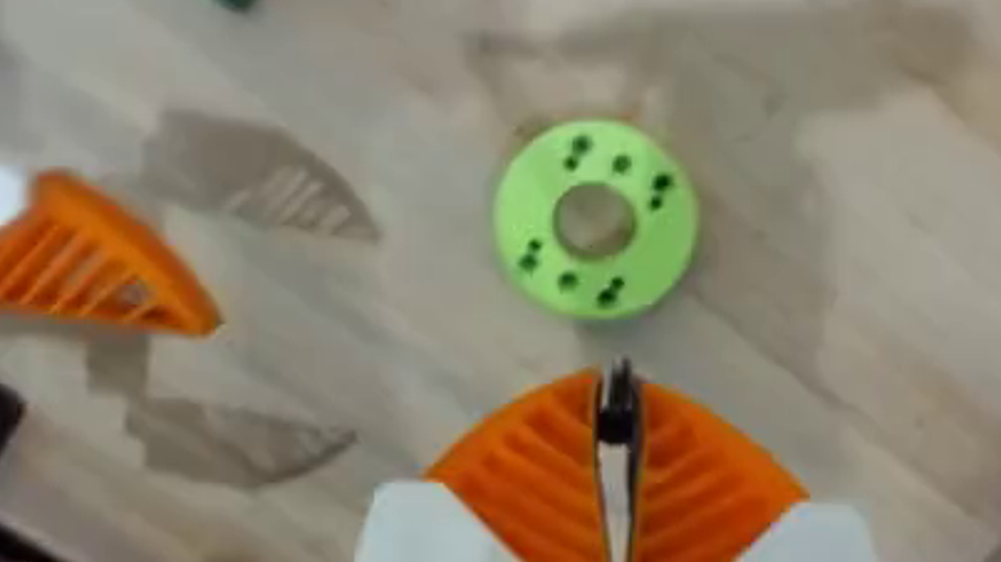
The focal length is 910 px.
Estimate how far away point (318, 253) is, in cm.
41.9
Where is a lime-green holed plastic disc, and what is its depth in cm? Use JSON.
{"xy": [588, 152], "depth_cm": 38.9}
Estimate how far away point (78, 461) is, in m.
0.46
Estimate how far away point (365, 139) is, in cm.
40.1
